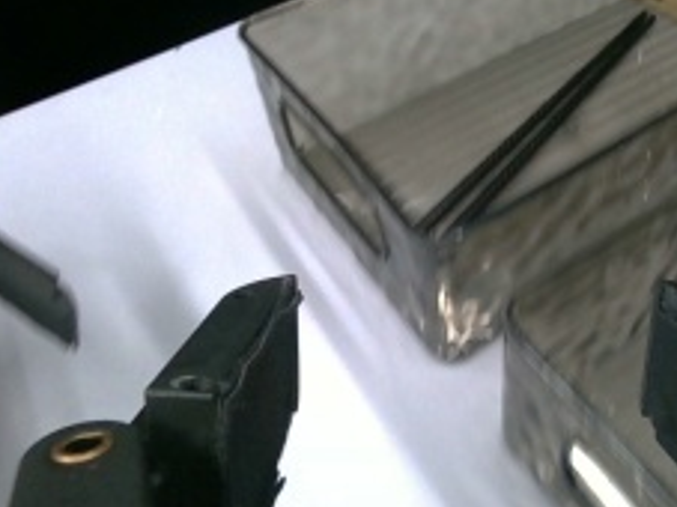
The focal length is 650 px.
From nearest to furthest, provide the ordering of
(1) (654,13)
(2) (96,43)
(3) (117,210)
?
(3) (117,210)
(1) (654,13)
(2) (96,43)

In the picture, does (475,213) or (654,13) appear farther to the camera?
(654,13)

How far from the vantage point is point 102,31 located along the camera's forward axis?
0.535 metres

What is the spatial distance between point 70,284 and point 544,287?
228 millimetres

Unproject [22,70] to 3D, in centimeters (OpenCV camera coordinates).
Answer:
(-24.0, -14.0, 52.9)

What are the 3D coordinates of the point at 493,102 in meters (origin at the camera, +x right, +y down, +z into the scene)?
(0.083, -0.080, 0.340)

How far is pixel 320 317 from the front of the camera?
0.276 metres

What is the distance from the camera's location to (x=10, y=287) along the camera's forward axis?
8.29 inches

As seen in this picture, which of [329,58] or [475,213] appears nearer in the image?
[475,213]

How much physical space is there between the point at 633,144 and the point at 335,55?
6.32 inches

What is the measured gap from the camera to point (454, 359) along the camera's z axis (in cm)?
24.9

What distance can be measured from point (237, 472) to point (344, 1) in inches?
10.62

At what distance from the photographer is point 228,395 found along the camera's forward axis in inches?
2.70

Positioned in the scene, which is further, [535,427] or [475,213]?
[475,213]

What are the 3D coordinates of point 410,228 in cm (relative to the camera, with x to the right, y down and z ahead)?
(2.2, -0.8, 19.9)

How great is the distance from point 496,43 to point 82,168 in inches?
9.33

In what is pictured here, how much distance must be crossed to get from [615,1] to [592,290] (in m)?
0.263

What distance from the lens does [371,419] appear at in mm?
241

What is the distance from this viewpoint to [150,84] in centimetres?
40.8

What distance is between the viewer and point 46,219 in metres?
0.347

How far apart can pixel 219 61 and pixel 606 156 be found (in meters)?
0.279

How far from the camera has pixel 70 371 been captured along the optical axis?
0.283 metres

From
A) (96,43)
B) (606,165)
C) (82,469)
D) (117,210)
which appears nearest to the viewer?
(82,469)
